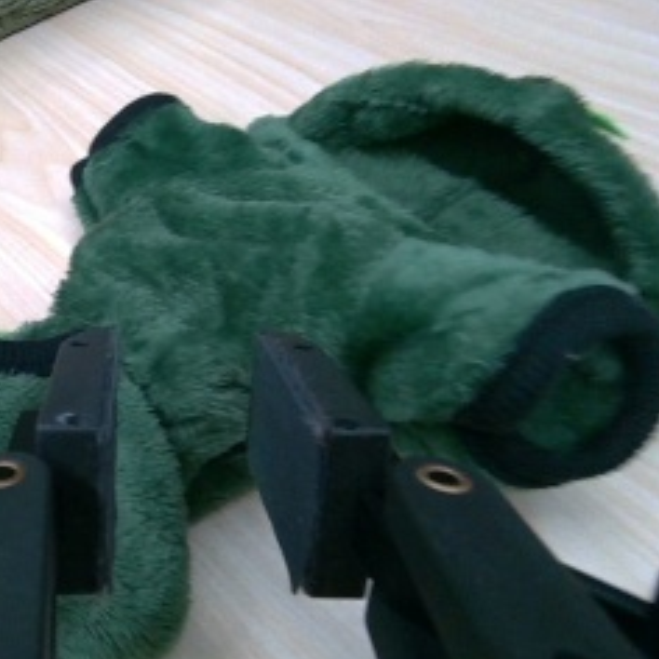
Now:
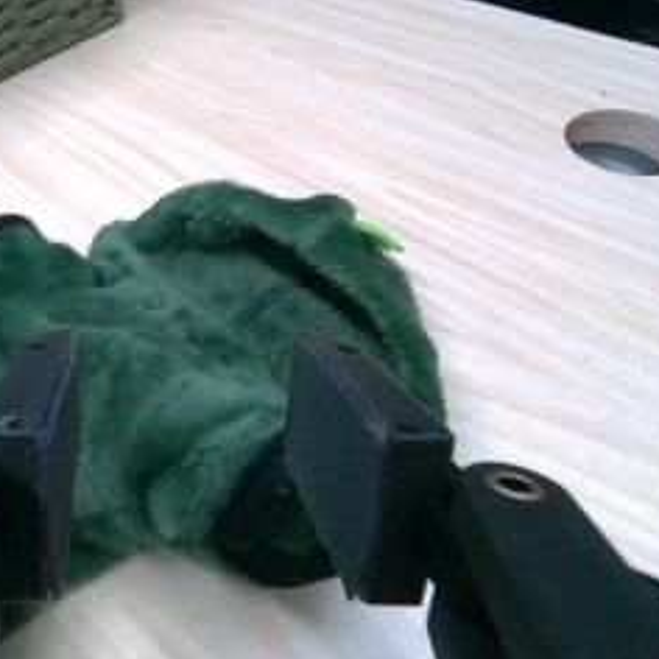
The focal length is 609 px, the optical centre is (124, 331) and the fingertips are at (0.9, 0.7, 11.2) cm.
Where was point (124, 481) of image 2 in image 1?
[345, 356]
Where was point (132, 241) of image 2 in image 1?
[296, 130]
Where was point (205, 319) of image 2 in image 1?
[393, 208]
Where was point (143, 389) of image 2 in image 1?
[367, 254]
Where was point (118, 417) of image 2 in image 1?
[339, 282]
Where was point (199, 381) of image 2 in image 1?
[435, 247]
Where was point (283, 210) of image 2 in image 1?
[499, 83]
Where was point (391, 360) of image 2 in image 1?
[623, 254]
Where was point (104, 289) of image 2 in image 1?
[279, 170]
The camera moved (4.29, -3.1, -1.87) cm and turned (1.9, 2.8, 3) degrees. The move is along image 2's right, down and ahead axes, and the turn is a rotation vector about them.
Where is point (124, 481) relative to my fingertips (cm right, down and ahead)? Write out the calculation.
In image 1: (345, 356)
Lens distortion: small
With the camera's turn undone = (345, 356) rotated by (-1.9, -2.8, -3) degrees = (314, 365)
Shift in x = 314 - 124 = 190 px
Pixels from centre = 314 - 124 = 190 px
Depth = (focal length * move right - pixels from centre * move ahead) / shift = (609 * 4.29 - 190 * (-1.87)) / 190 = (2612.61 - (-355.3)) / 190 = 2967.91 / 190 = 15.6 cm
Right of the camera = (x - centre x) * depth / focal length = (124 - 124) * 15.6 / 609 = 0.0 cm
Down from the camera = (y - centre y) * depth / focal length = (481 - 331) * 15.6 / 609 = 3.8 cm
From the fingertips = (right, down, depth) - fingertips = (0.0, 3.8, 15.6) - (0.9, 0.7, 11.2) = (-0.9, 3.1, 4.4) cm
If I closed now, would that point be between the fingertips? no
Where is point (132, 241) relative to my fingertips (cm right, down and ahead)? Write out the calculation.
In image 1: (296, 130)
Lens distortion: small
With the camera's turn undone = (296, 130) rotated by (-1.9, -2.8, -3) degrees = (253, 147)
Shift in x = 253 - 132 = 121 px
Pixels from centre = 253 - 124 = 129 px
Depth = (focal length * move right - pixels from centre * move ahead) / shift = (609 * 4.29 - 129 * (-1.87)) / 121 = (2612.61 - (-241.23)) / 121 = 2853.84 / 121 = 23.6 cm
Right of the camera = (x - centre x) * depth / focal length = (132 - 124) * 23.6 / 609 = 0.3 cm
Down from the camera = (y - centre y) * depth / focal length = (241 - 331) * 23.6 / 609 = -3.5 cm
From the fingertips = (right, down, depth) - fingertips = (0.3, -3.5, 23.6) - (0.9, 0.7, 11.2) = (-0.6, -4.2, 12.4) cm
If I closed now, would that point be between the fingertips? no
